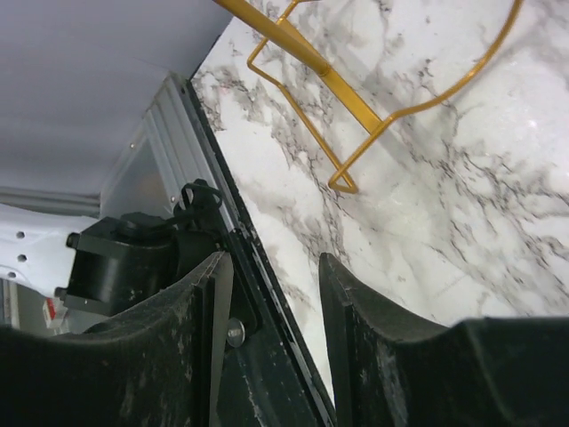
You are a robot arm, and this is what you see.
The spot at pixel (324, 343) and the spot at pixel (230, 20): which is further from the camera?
the spot at pixel (230, 20)
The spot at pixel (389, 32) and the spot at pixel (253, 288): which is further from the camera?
the spot at pixel (253, 288)
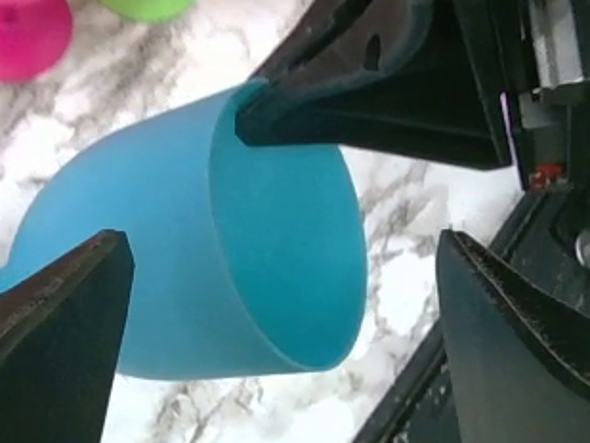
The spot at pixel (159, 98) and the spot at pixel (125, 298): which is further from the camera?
the spot at pixel (159, 98)
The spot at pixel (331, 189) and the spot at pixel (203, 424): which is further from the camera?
the spot at pixel (203, 424)
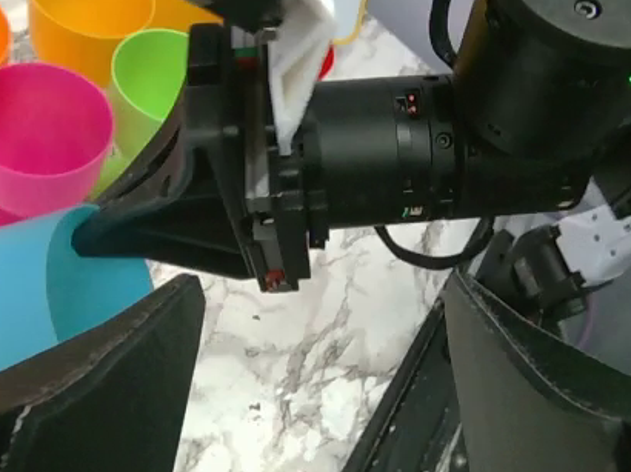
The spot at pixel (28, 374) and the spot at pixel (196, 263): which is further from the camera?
the spot at pixel (196, 263)
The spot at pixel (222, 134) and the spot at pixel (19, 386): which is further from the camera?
the spot at pixel (222, 134)
